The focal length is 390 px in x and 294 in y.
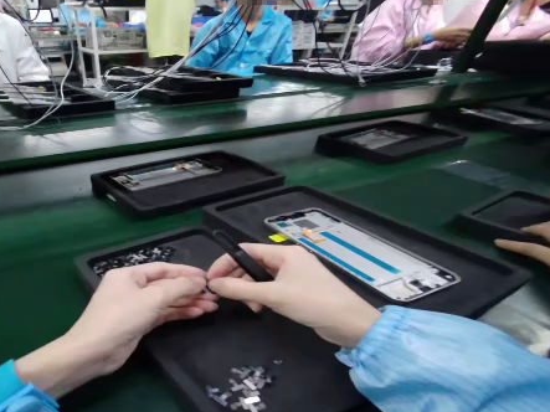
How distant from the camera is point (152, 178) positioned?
21.80 inches

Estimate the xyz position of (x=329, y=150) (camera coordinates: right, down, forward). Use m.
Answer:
(0.088, -0.130, 0.778)

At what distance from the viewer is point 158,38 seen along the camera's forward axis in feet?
9.285

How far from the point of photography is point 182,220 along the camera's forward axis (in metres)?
0.473

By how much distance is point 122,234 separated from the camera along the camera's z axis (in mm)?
420

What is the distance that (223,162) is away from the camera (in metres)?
0.642

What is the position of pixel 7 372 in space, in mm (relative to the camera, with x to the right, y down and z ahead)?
(-130, 111, 157)

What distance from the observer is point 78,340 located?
182 mm

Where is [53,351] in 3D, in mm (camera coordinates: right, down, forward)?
(-113, 101, 174)

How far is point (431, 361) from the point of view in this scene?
0.729 ft

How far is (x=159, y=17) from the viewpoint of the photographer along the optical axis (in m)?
2.895

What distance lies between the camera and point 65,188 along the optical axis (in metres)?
0.527
